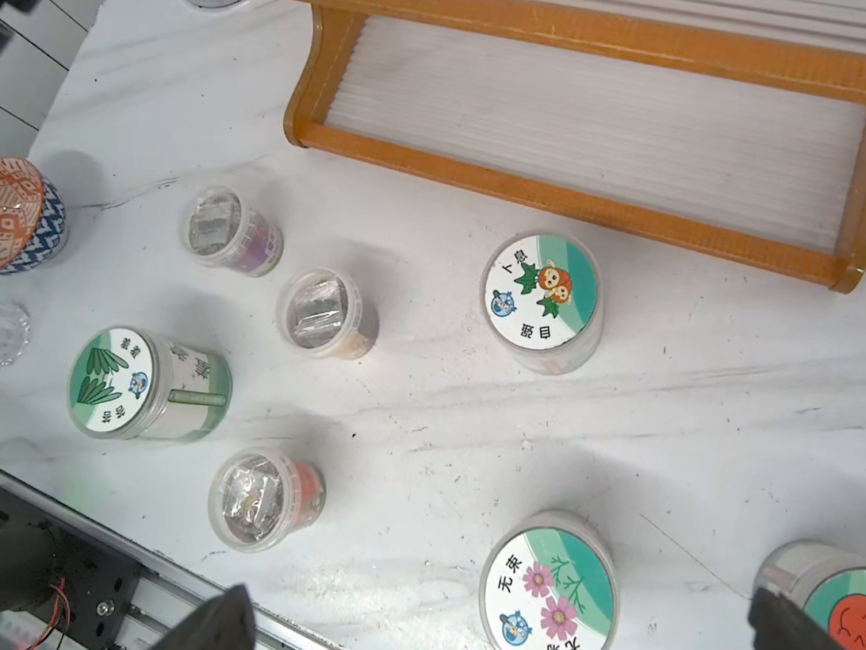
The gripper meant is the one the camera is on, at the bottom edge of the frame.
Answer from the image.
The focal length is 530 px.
<question>What distance along the pointing axis separates the jaws from the green-lidded jar at pixel 151,386? A rough figure will do.</question>
<answer>Approximately 11 in</answer>
